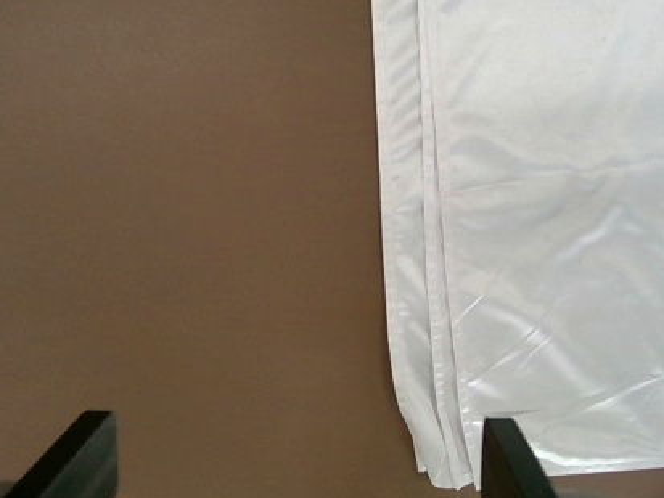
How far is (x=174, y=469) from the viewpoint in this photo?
2.252 feet

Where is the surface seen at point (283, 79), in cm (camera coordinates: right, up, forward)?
(-4.4, 15.6, 56.6)

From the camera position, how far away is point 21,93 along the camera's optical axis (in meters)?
0.570

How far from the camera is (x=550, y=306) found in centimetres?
63.1

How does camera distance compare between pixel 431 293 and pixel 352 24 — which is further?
pixel 431 293

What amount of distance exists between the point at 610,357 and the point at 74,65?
23.63 inches

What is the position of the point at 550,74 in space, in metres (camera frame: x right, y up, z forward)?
(0.202, 0.162, 0.564)

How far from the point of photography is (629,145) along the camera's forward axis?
0.583 meters

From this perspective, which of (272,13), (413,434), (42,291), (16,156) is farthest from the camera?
(413,434)

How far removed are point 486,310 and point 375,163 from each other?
0.620ft

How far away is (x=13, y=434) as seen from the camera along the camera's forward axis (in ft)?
2.212

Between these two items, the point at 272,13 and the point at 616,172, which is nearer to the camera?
the point at 272,13

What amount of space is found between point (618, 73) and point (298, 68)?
0.297 metres

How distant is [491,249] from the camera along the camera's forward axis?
613mm

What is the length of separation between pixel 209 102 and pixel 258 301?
7.90 inches

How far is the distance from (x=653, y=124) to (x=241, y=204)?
1.309 ft

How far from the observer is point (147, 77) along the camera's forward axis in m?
0.566

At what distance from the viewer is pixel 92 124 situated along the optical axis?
0.578 meters

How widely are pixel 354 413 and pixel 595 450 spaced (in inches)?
10.40

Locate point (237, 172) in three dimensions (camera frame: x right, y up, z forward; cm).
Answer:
(-9.0, 7.3, 59.1)

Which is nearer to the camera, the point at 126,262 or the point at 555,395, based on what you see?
the point at 126,262

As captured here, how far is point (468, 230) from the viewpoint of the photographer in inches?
23.91

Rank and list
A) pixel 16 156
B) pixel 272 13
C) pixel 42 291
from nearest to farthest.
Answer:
pixel 272 13 → pixel 16 156 → pixel 42 291
